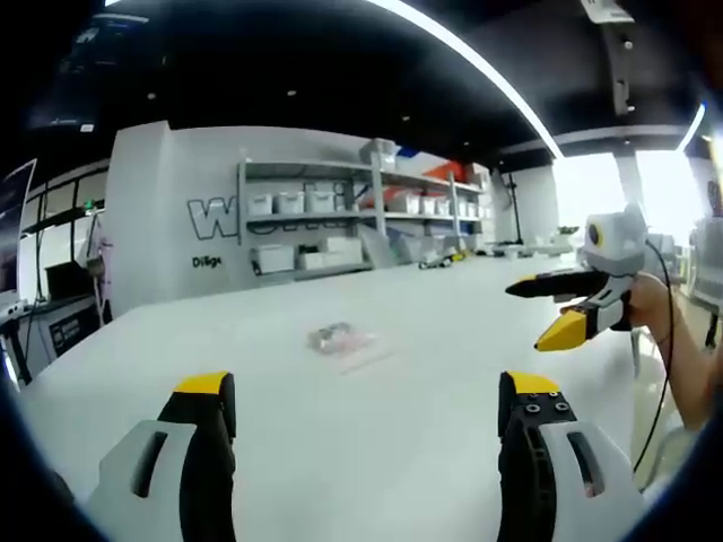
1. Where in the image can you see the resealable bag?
<342, 338>
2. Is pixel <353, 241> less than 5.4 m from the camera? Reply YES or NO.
YES
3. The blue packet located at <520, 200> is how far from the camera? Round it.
The camera can't see the blue packet from here.
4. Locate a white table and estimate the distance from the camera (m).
<452, 339>, 0.4 m
